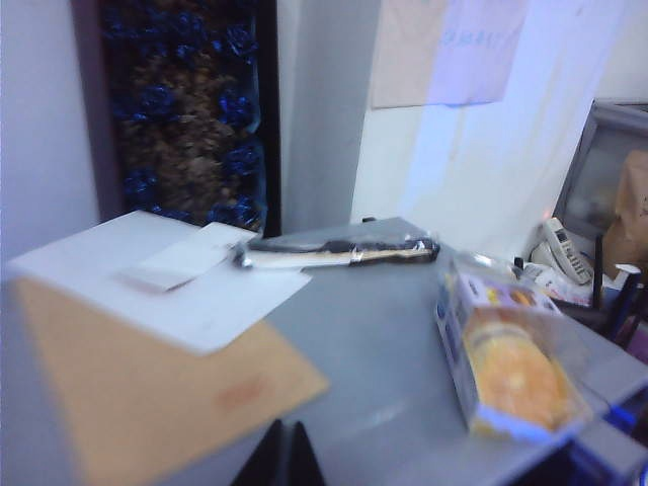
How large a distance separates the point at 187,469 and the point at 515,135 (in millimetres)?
799

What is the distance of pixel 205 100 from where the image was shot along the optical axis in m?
0.592

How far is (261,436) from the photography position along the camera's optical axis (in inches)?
10.34

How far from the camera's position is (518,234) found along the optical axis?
39.79 inches

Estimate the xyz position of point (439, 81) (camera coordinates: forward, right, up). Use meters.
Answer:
(0.674, 0.157, 0.238)

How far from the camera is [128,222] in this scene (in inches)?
18.78

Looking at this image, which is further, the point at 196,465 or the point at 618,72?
the point at 618,72

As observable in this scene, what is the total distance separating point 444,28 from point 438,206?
0.939ft

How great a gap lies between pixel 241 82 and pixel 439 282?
0.375m

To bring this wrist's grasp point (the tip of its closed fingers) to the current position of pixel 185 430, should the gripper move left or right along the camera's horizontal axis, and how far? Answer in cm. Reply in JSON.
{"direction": "left", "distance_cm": 7.3}

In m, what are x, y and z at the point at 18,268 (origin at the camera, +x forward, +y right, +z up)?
(0.379, -0.257, -0.020)

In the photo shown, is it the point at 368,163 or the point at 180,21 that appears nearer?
the point at 180,21

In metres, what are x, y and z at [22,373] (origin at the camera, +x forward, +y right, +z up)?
(0.284, -0.190, -0.079)

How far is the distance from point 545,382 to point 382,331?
0.404 ft

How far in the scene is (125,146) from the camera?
1.775 ft

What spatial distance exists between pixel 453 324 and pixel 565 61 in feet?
2.365

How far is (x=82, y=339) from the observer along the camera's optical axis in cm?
31.5

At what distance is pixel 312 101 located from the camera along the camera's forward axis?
725 mm

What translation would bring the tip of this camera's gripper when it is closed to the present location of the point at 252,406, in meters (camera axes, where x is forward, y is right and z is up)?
(0.186, -0.039, -0.061)

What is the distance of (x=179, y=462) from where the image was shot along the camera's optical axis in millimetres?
243

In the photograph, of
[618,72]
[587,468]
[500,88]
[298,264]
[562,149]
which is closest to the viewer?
[587,468]

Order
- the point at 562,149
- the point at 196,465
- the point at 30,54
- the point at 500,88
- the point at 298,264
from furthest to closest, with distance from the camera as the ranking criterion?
the point at 562,149 > the point at 500,88 > the point at 30,54 > the point at 298,264 > the point at 196,465

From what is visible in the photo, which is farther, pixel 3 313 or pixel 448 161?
pixel 448 161

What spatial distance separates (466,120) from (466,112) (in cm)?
1.4

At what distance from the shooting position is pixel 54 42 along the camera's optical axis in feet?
1.757

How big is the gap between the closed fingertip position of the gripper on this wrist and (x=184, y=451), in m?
0.184

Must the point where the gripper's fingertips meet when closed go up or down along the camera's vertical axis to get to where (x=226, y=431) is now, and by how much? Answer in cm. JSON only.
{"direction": "down", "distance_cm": 6.9}
